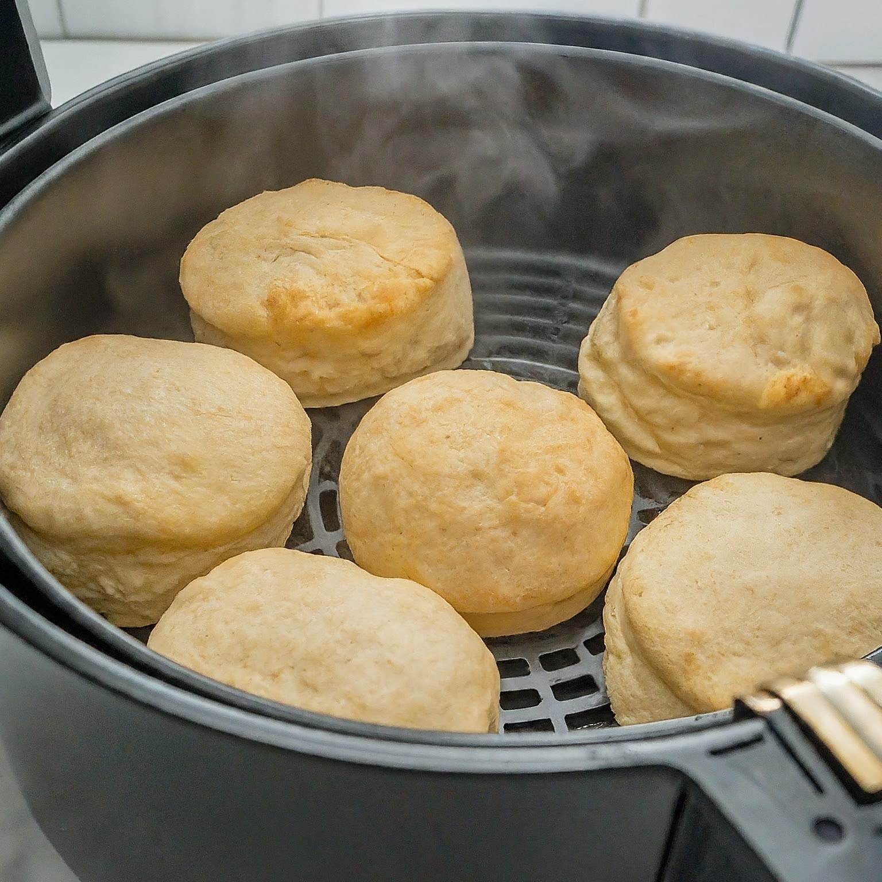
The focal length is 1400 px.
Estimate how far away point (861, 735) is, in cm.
22.5
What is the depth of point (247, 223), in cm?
37.0
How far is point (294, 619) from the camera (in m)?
0.283
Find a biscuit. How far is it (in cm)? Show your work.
Position in the image: (332, 641)
Endpoints: (174, 602), (496, 684)
Span in pixels = sqrt((496 - 174)^2 + (684 - 602)^2) = 332 px
Real span: about 6.7 cm
Distance from the camera = focal length * real span / span in pixels = 1400 * 6.7 / 332 = 28.3 cm
